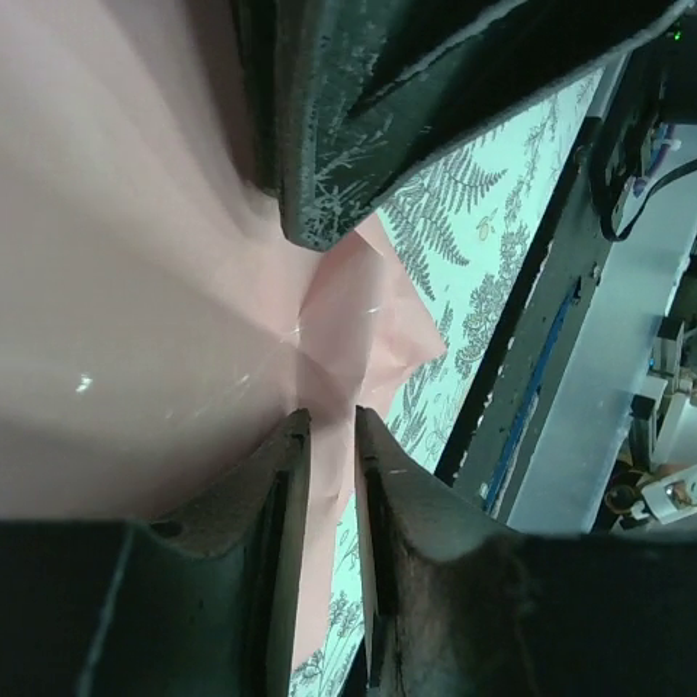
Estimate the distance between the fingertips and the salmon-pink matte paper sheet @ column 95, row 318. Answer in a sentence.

The salmon-pink matte paper sheet @ column 95, row 318 sits 0.066 meters from the gripper's fingertips.

